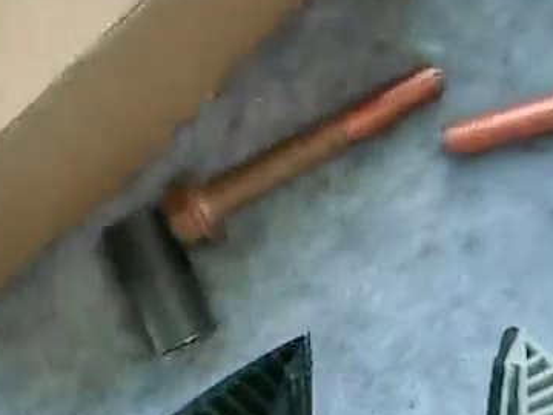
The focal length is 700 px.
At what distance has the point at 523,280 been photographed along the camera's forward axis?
16.7 centimetres

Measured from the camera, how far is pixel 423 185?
0.17m

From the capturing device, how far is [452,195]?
170 millimetres

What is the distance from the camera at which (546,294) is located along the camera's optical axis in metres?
0.17

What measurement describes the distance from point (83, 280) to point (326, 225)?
0.07 meters

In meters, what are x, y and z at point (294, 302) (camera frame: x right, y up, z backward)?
(0.004, -0.024, -0.177)

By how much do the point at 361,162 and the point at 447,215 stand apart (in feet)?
0.08

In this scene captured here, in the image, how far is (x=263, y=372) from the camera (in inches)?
4.58

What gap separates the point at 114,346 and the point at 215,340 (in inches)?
1.11

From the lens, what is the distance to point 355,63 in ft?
0.56

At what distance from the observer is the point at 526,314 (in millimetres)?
167

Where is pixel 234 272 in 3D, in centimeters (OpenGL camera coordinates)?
(-1.1, -1.7, -17.9)

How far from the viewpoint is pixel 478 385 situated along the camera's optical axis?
17.0 centimetres

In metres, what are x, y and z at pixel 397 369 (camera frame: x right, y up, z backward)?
(0.031, -0.041, -0.174)

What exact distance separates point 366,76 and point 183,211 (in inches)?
2.19

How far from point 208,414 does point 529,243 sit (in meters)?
0.10

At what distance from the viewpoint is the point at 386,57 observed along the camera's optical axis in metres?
0.17

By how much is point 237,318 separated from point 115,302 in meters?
0.03
